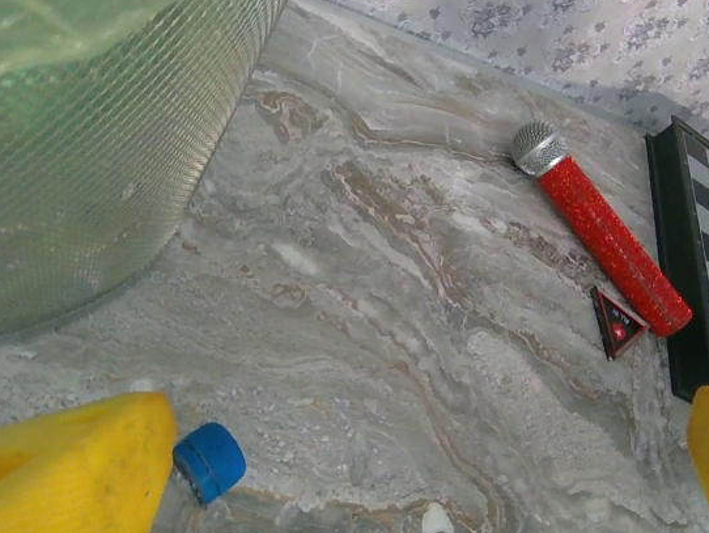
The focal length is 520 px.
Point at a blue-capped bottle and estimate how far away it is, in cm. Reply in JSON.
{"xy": [206, 462], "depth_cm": 21.8}
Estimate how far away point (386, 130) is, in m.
0.431
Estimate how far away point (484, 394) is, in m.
0.356
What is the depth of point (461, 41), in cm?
55.8
